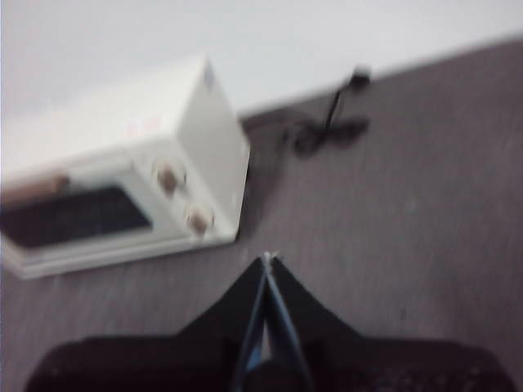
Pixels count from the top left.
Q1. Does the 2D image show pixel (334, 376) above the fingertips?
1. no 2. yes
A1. 1

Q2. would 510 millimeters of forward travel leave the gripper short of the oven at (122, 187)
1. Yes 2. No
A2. 2

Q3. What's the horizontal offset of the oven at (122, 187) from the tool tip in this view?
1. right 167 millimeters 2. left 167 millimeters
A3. 2

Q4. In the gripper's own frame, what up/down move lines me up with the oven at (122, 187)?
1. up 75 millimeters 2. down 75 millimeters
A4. 2

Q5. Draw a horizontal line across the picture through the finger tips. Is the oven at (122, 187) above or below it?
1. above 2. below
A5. 1

